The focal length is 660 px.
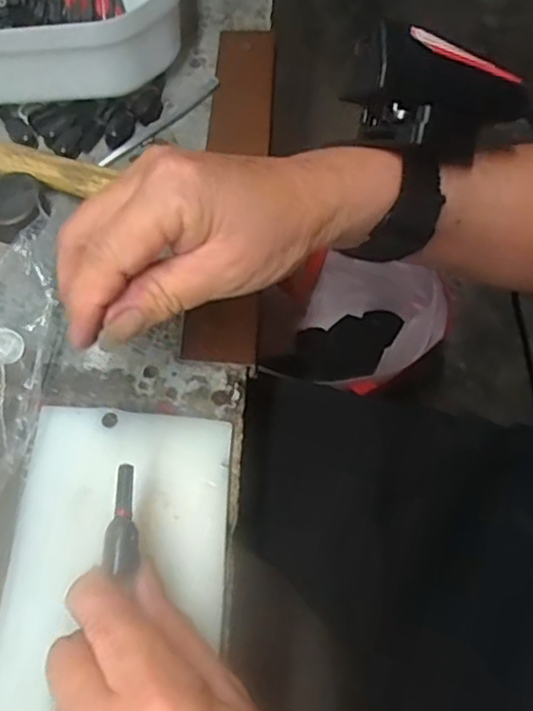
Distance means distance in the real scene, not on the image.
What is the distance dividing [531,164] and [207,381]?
0.180 meters

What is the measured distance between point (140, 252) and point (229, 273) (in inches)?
1.36

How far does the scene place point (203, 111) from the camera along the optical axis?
41.9cm

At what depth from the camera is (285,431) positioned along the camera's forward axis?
44.4cm

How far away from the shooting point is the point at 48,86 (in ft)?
1.290

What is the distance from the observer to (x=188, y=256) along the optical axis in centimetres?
24.0

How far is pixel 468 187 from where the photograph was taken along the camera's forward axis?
28.8cm

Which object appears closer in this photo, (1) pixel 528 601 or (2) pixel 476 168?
(1) pixel 528 601

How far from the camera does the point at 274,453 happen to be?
1.388 feet

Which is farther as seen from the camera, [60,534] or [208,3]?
[208,3]

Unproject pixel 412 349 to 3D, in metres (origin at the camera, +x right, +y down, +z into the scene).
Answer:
(0.202, -0.011, 0.975)

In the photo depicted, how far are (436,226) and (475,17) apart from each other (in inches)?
61.48

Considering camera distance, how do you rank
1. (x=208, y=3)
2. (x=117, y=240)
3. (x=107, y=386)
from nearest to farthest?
(x=117, y=240) → (x=107, y=386) → (x=208, y=3)

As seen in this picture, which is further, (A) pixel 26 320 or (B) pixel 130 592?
(A) pixel 26 320

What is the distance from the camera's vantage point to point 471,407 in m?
1.060

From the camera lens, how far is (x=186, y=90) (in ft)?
1.408

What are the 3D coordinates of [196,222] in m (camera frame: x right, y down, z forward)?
(-0.025, -0.047, 0.230)

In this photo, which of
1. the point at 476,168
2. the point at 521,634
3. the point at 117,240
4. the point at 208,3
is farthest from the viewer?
the point at 208,3

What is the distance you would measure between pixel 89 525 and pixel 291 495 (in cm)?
14.7

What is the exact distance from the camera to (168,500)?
298 millimetres

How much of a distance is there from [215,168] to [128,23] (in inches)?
7.62

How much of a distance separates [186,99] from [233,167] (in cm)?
22.0

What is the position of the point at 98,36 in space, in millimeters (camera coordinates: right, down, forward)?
(-97, -185, 362)
